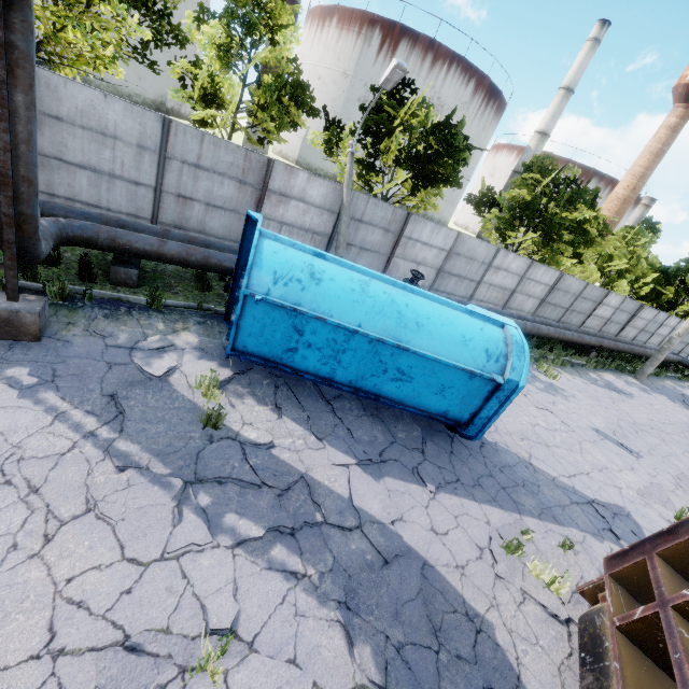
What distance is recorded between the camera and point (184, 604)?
358cm

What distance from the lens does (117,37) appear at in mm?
10344

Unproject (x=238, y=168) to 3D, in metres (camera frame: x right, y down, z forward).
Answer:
(-3.22, -5.34, 10.45)

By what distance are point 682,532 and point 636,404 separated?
15.0 m

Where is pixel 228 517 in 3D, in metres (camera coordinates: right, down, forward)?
(-1.51, 2.26, 4.51)

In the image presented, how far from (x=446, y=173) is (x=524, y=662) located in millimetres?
18740

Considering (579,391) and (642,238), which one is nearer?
(579,391)

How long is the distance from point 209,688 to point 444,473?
4.96 meters

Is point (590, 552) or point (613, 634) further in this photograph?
point (590, 552)

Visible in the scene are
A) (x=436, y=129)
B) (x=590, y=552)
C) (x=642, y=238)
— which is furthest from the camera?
(x=642, y=238)

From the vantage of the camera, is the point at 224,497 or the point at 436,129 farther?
the point at 436,129

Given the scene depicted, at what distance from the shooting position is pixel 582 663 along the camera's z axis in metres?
4.36

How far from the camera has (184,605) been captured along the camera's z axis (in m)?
3.57

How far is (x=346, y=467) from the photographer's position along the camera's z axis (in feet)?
19.6

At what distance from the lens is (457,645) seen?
4.22 m

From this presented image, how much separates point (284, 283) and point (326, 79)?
88.8 metres

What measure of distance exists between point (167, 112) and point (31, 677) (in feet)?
277

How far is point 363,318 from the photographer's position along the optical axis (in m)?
6.26

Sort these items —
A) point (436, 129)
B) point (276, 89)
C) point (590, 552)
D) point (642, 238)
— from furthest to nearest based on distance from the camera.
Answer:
point (642, 238), point (436, 129), point (276, 89), point (590, 552)

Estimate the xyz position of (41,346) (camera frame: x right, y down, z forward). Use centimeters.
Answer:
(-513, 3, 583)

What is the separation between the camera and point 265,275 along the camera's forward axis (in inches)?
236

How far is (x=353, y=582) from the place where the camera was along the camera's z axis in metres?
4.35

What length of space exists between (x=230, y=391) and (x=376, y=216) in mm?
9504
